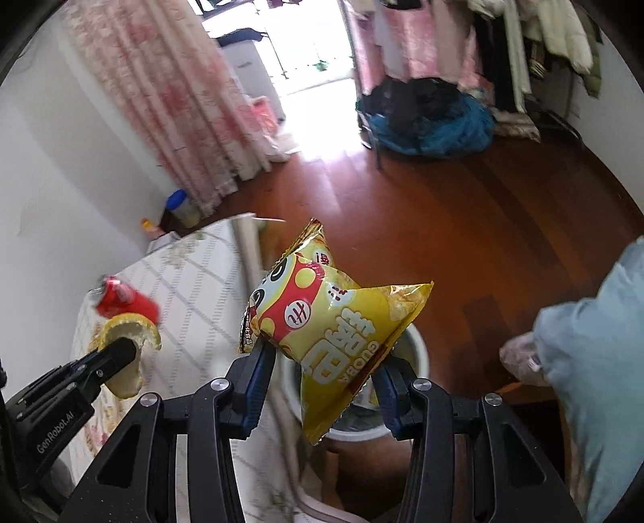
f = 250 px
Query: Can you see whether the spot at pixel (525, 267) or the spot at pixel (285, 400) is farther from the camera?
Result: spot at pixel (525, 267)
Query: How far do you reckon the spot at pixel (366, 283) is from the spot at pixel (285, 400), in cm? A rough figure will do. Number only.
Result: 47
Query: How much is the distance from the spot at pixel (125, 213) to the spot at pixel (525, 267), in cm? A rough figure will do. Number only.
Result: 168
